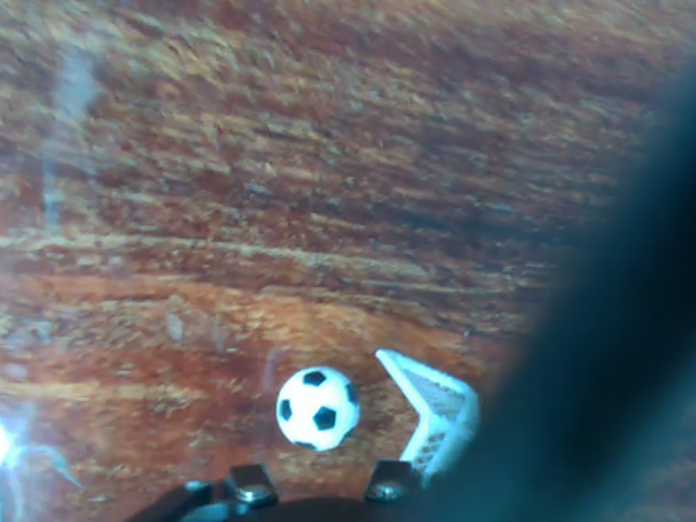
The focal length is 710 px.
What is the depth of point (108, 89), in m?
0.27
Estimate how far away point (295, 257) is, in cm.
30.7
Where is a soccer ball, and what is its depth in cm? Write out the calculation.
Position in the image: (318, 399)
Endpoints: (276, 409), (359, 409)
Size in pixels = 359 - 276 = 83 px
Real size ≈ 3.5 cm
Depth = focal length * real size / size in pixels = 710 * 3.5 / 83 = 29.9 cm
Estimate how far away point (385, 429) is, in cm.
34.7
